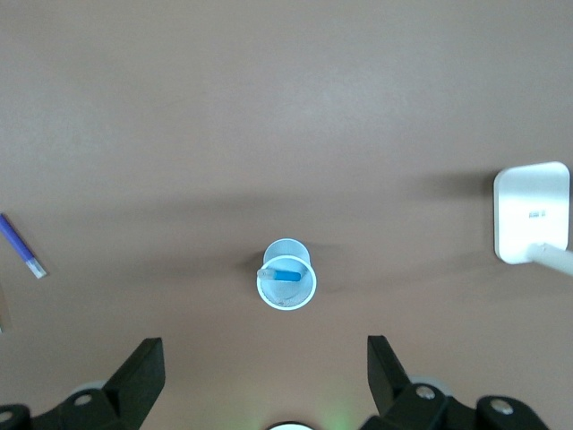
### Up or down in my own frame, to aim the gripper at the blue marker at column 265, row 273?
Down

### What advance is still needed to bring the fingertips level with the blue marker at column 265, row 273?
Approx. 14.3 inches

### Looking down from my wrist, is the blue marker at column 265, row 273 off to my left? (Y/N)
Y

